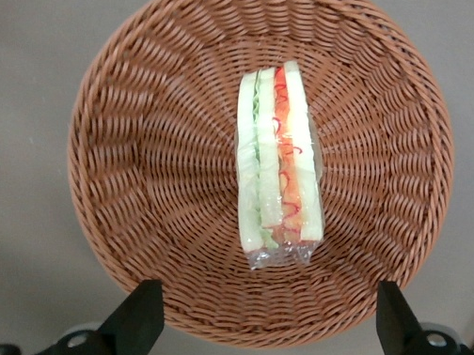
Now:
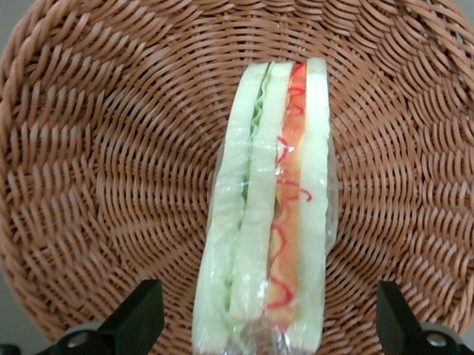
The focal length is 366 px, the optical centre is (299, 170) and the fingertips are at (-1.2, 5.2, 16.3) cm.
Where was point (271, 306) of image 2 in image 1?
[287, 216]
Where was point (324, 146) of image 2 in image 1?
[306, 118]
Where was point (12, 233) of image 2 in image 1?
[99, 225]
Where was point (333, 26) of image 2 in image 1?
[298, 37]
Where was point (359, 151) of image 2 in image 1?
[335, 122]
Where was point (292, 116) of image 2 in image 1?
[280, 103]
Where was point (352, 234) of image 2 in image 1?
[342, 186]
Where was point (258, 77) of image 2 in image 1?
[251, 82]
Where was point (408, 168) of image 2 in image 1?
[375, 129]
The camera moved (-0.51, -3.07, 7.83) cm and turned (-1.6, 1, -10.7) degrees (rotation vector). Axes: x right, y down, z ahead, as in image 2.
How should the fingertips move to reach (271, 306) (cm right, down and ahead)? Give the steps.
Same point in image 1: (287, 216)
Lens distortion: small
Without the rotation = (287, 216) rotated by (1.6, -1, 10.7) degrees = (273, 202)
Disparity in y = 202 − 306 = -104 px
Pixels from centre = 202 − 170 = 32 px
Depth = (focal length × move down − pixels from centre × move ahead) ÷ disparity = (366 × (-3.07) − 32 × 7.83) ÷ (-104) = (-1123.62 − 250.56) ÷ (-104) = -1374.18 ÷ (-104) = 13.2 cm
Right of the camera = (x − centre x) × depth ÷ focal length = (271 − 299) × 13.2 ÷ 366 = -1.0 cm
Down from the camera = (y − centre y) × depth ÷ focal length = (306 − 170) × 13.2 ÷ 366 = 4.9 cm
From the fingertips = (right, down, depth) − fingertips = (-1.0, 4.9, 13.2) − (-1.2, 5.2, 16.3) = (0.2, -0.3, -3.1) cm
Between the fingers? maybe
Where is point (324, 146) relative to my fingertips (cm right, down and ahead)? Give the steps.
Same point in image 1: (306, 118)
Lens distortion: small
Without the rotation = (306, 118) rotated by (1.6, -1, 10.7) degrees = (310, 109)
Disparity in y = 109 − 146 = -37 px
Pixels from centre = 109 − 170 = -61 px
Depth = (focal length × move down − pixels from centre × move ahead) ÷ disparity = (366 × (-3.07) − (-61) × 7.83) ÷ (-37) = (-1123.62 − (-477.63)) ÷ (-37) = -645.99 ÷ (-37) = 17.5 cm
Right of the camera = (x − centre x) × depth ÷ focal length = (324 − 299) × 17.5 ÷ 366 = 1.2 cm
Down from the camera = (y − centre y) × depth ÷ focal length = (146 − 170) × 17.5 ÷ 366 = -1.1 cm
From the fingertips = (right, down, depth) − fingertips = (1.2, -1.1, 17.5) − (-1.2, 5.2, 16.3) = (2.4, -6.3, 1.2) cm
Between the fingers? no
